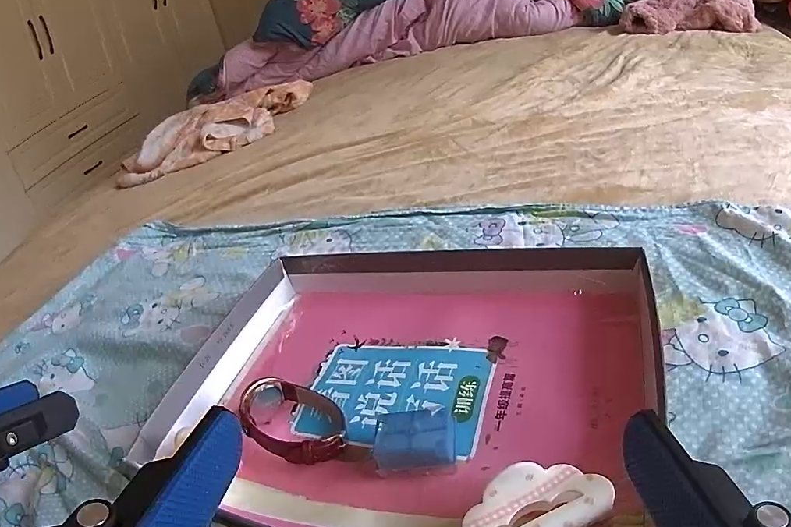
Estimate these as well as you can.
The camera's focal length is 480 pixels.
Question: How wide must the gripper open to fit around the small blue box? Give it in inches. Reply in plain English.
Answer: Probably around 1.7 inches.

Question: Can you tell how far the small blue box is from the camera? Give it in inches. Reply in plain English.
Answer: 9.4 inches, roughly.

